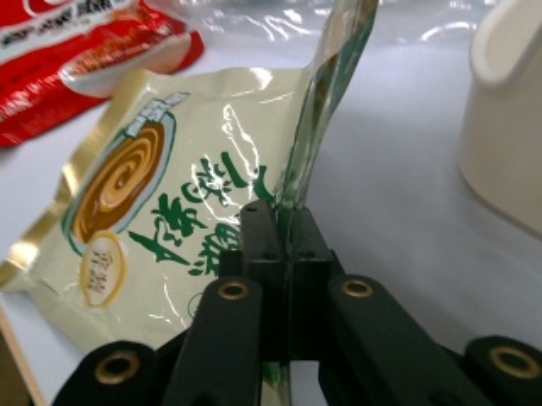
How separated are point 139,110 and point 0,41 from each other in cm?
15.9

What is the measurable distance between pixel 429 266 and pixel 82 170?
0.493 ft

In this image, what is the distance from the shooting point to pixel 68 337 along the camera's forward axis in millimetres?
140

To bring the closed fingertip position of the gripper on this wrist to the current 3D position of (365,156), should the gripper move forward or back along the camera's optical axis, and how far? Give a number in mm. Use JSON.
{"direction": "forward", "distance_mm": 36}

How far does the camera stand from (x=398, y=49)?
0.169m

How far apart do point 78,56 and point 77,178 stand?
2.96 inches

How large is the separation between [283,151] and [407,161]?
0.172 feet

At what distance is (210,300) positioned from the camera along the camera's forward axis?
0.067 m

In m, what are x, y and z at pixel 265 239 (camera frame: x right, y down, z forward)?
(-0.002, 0.008, 0.085)

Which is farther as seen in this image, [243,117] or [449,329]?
[243,117]

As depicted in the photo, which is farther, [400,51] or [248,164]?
[400,51]

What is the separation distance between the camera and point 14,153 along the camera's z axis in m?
0.200

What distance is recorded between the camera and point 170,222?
0.132 m

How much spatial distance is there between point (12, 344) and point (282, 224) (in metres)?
0.136

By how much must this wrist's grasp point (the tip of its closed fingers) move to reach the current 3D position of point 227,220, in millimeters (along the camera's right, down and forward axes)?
(-13, -1, 1)

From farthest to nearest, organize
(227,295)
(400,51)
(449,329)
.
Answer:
(400,51)
(449,329)
(227,295)

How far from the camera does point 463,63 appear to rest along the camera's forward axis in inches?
6.25

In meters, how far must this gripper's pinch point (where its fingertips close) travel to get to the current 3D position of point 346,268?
0.036

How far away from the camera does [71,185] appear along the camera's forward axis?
16.2 centimetres

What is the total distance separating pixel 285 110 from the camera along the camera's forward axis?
0.133m

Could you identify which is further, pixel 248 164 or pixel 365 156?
pixel 365 156

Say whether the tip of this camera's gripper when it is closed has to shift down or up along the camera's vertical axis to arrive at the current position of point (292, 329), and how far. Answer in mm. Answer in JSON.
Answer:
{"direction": "down", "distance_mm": 20}

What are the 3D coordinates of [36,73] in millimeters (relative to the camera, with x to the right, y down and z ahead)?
(-132, -73, 196)

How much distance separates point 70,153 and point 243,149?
11.7 cm

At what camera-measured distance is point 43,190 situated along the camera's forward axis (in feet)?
0.594

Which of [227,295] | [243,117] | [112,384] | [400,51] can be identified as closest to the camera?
[112,384]

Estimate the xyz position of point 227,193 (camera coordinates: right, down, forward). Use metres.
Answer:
(-0.014, -0.003, 0.118)
